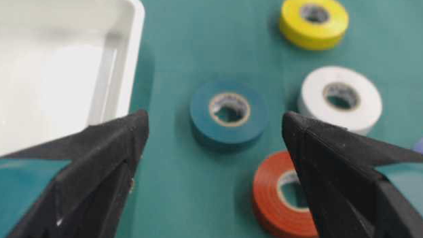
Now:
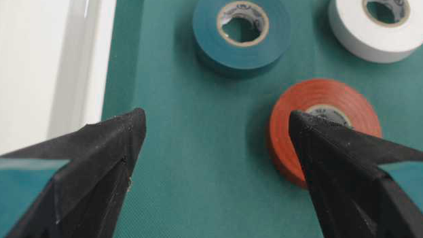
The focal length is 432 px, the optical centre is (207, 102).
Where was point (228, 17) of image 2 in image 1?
[218, 105]
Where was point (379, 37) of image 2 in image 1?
[338, 119]
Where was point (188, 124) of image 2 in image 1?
[186, 187]
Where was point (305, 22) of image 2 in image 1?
[280, 110]
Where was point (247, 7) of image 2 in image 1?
[233, 98]
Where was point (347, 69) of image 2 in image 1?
hidden
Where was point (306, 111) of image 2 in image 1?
[282, 175]
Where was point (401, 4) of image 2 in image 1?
[354, 96]
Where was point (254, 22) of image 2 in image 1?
[238, 110]
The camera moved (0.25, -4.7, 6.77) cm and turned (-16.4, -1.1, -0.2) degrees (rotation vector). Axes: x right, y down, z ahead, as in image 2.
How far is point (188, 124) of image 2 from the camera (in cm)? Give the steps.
In image 1: (186, 187)
Lens distortion: small
With the camera's turn undone = (186, 187) rotated by (16.4, 1.1, 0.2) degrees = (195, 62)
Disparity in y = 62 - 124 = -62 px
Pixels from centre = 62 - 102 = -40 px
Depth = (focal length * move down - pixels from centre * move ahead) / disparity = (432 * (-4.7) - (-40) * 6.77) / (-62) = (-2030.4 - (-270.8)) / (-62) = -1759.6 / (-62) = 28.4 cm
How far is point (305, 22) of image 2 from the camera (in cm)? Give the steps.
In image 1: (280, 110)
Lens distortion: small
With the camera's turn undone = (280, 110) rotated by (16.4, 1.1, 0.2) degrees = (292, -16)
Disparity in y = -16 - 22 = -38 px
Pixels from centre = -16 - 102 = -118 px
Depth = (focal length * move down - pixels from centre * move ahead) / disparity = (432 * (-4.7) - (-118) * 6.77) / (-38) = (-2030.4 - (-798.86)) / (-38) = -1231.54 / (-38) = 32.4 cm
